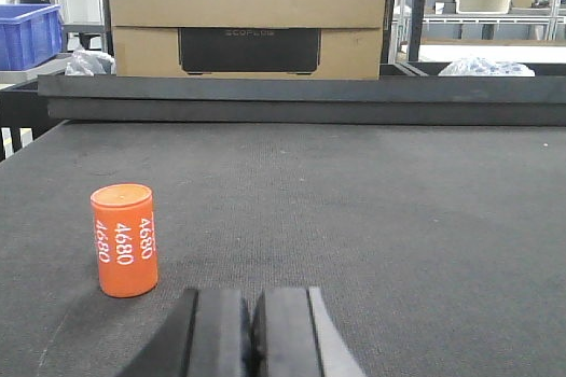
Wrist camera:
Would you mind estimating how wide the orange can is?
about 0.04 metres
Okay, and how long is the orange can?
about 0.09 metres
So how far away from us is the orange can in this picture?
about 0.40 metres
